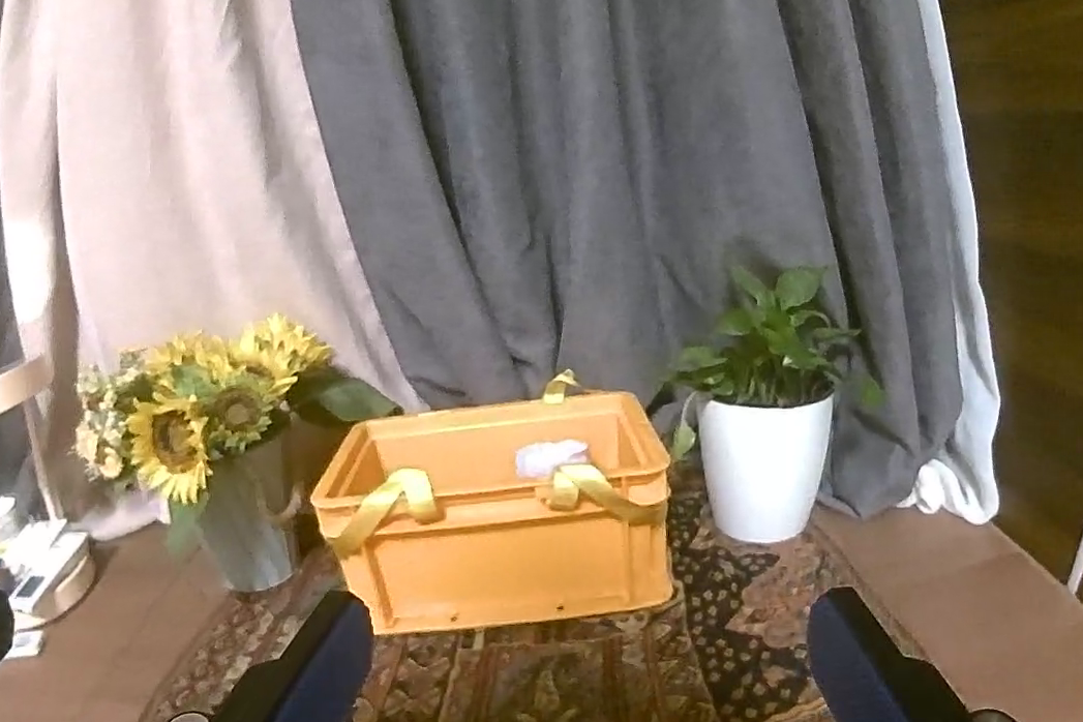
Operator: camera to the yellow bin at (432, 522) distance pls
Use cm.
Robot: approximately 49.5 cm
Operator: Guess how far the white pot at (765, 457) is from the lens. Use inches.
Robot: approximately 23.4 in
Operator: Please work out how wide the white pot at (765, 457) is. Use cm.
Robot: approximately 12.3 cm
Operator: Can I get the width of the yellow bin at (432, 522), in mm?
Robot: approximately 286 mm
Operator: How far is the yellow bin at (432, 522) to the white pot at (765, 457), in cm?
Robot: approximately 31.3 cm
